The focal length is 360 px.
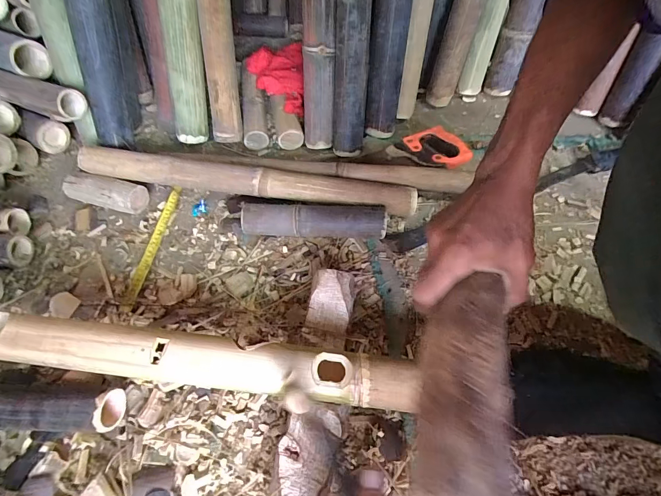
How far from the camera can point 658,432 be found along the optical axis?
37.7 centimetres

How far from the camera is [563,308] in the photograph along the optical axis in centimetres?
58.0

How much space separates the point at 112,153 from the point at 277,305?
17.24 inches

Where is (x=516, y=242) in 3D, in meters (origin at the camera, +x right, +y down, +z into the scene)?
(0.164, -0.005, 0.316)

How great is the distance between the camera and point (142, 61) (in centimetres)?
81.6

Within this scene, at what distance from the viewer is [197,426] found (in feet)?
1.65

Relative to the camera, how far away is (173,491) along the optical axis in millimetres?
465

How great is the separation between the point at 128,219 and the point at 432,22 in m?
0.74

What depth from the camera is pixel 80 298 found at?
0.62 m

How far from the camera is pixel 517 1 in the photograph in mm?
736

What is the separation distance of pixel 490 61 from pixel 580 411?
74.9cm

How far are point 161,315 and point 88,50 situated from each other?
48.2 centimetres

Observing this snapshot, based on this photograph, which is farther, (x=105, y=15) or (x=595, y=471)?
(x=105, y=15)

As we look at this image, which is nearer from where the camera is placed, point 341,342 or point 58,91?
point 341,342

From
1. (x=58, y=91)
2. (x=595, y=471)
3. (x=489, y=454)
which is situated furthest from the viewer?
(x=58, y=91)

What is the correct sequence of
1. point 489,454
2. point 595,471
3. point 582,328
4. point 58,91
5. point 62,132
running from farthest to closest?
point 62,132 → point 58,91 → point 582,328 → point 595,471 → point 489,454

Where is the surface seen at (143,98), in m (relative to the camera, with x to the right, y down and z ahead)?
(-0.456, -0.364, 0.871)

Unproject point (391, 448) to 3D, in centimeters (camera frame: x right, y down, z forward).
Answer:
(8.2, 26.9, 47.8)

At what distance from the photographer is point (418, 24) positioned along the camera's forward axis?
72.8cm

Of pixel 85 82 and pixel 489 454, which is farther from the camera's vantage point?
pixel 85 82

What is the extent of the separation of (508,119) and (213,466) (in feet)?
1.79

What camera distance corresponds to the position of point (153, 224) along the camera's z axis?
704mm

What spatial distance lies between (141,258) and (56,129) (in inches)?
15.42
